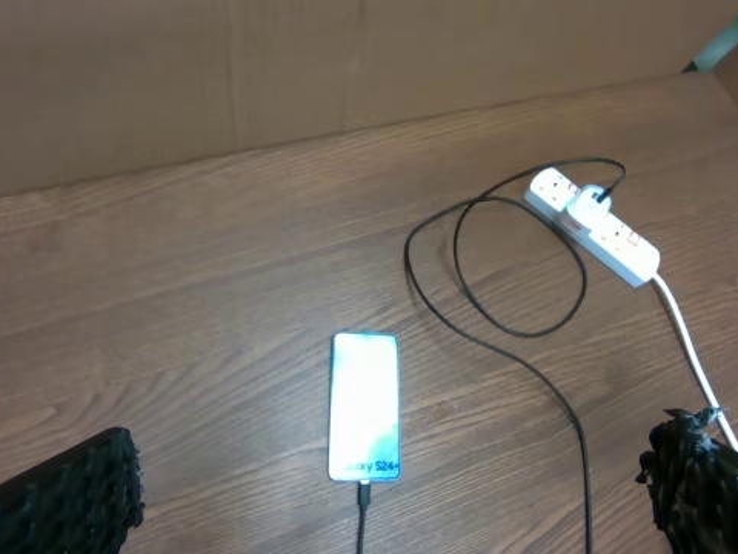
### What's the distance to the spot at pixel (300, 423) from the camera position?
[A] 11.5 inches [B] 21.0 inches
[B] 21.0 inches

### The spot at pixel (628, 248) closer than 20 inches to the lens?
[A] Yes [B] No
[B] No

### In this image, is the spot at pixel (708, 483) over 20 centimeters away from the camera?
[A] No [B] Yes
[A] No

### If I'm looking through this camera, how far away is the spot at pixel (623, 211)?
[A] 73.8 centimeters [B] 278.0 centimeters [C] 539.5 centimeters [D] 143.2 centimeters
[A] 73.8 centimeters

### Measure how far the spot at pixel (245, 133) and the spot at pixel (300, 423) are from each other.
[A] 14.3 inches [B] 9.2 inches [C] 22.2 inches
[A] 14.3 inches

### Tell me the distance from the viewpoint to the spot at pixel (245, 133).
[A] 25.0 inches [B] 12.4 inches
[A] 25.0 inches

